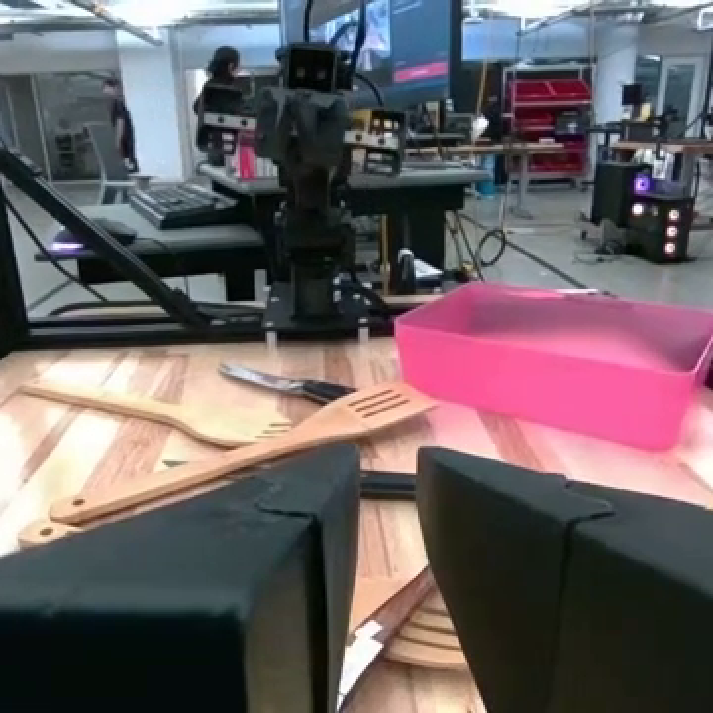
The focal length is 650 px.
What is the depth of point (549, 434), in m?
0.52
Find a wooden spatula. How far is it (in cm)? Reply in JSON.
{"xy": [379, 407], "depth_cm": 55.5}
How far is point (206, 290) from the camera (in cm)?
108.7
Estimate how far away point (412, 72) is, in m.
1.04
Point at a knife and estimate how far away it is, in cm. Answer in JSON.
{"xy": [321, 393], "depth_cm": 60.0}
